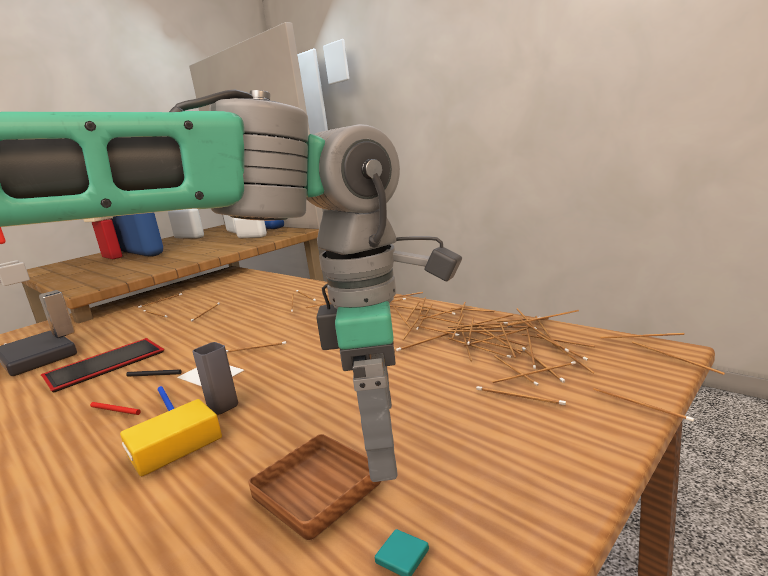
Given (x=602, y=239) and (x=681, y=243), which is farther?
(x=602, y=239)

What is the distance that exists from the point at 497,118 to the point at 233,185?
2.290m

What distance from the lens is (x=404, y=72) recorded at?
8.801 ft

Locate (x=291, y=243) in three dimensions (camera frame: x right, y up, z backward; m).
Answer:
(-0.425, 0.204, -2.193)

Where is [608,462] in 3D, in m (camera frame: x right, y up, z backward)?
(0.315, -0.245, -0.671)

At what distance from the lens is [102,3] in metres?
2.639

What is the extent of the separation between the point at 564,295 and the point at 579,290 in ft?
0.276

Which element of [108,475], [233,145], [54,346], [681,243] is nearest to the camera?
[233,145]

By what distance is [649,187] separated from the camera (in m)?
2.010

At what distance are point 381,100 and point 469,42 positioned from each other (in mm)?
663

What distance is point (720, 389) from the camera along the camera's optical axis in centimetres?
204.5

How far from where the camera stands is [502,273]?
2.632 m

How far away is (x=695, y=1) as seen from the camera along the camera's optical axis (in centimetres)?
172.9

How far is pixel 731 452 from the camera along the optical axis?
5.504 ft

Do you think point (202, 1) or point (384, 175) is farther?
point (202, 1)

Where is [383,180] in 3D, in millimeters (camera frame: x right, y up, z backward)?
(0, 89, -396)

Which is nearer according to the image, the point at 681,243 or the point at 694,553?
the point at 694,553

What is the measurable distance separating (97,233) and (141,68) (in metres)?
1.201

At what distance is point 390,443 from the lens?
0.417 metres

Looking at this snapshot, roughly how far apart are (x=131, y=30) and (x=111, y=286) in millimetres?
1901

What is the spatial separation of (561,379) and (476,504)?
0.350 meters

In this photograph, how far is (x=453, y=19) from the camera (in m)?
2.388

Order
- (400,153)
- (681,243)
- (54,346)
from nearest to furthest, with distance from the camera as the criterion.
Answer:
(54,346)
(681,243)
(400,153)
